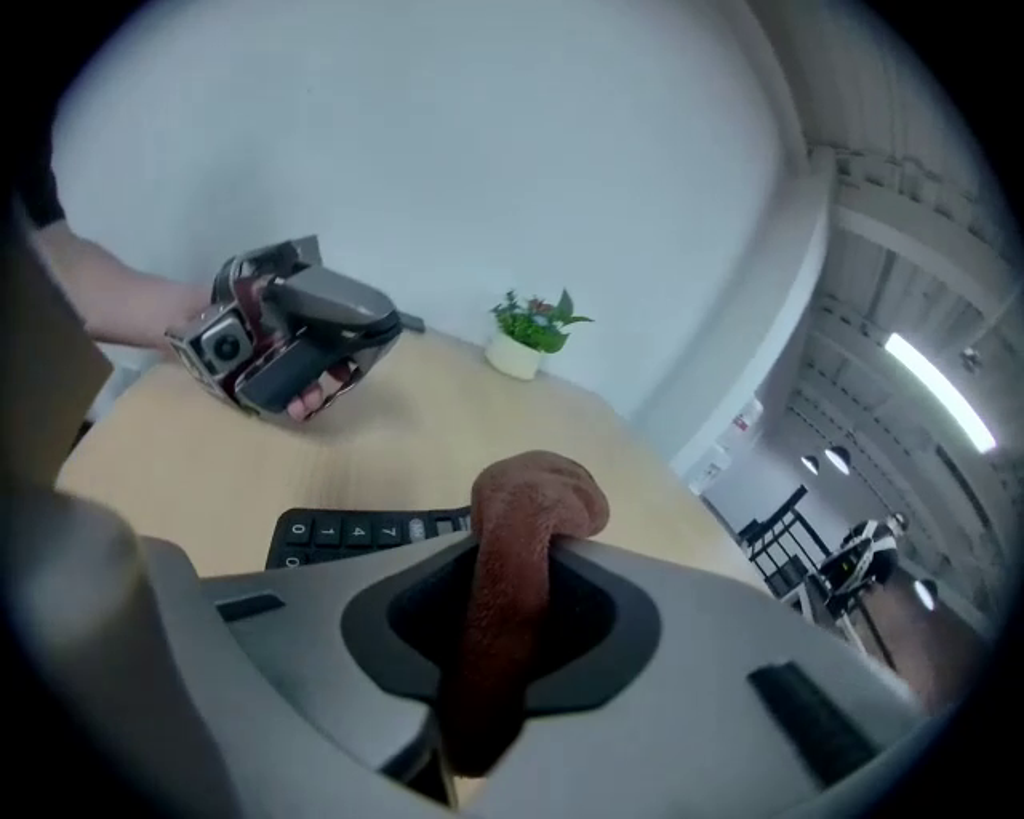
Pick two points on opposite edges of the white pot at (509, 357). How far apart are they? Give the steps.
Actual span ≈ 12.5 cm
Edge pixels: (489, 345), (537, 371)
Span in the image = √((537 − 489)² + (371 − 345)²) = 55 px
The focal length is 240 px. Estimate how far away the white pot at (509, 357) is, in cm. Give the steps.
Distance from the camera = focal length × actual span / span in the image = 240 × 12.5 / 55 = 54.5 cm
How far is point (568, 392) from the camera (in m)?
0.695
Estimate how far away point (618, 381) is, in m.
0.948
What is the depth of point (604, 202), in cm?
50.2
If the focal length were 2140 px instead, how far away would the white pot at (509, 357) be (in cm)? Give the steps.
Distance from the camera = focal length × actual span / span in the image = 2140 × 12.5 / 55 = 486.4 cm
